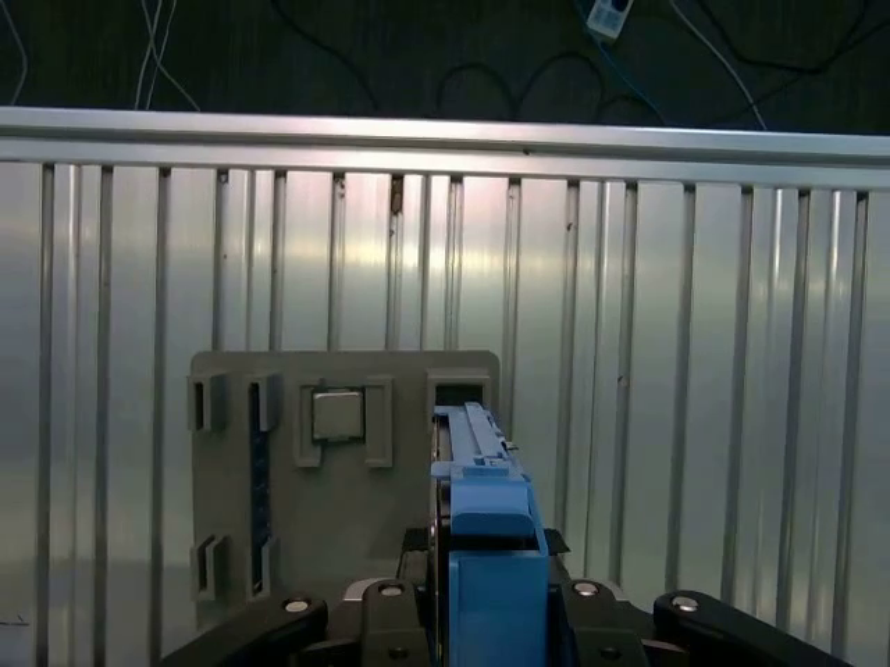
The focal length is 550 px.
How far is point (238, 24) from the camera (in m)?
1.208
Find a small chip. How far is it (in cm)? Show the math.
Position in the image: (335, 414)
Edge pixels: (338, 389), (338, 441)
Apparent size = 441 - 389 = 52 px
Physical size ≈ 3.4 cm
Depth = focal length × physical size / apparent size = 550 × 3.4 / 52 = 36.0 cm
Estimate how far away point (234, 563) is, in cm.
36.9
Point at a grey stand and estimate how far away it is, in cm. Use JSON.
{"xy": [280, 460], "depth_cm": 37.0}
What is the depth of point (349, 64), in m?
1.209
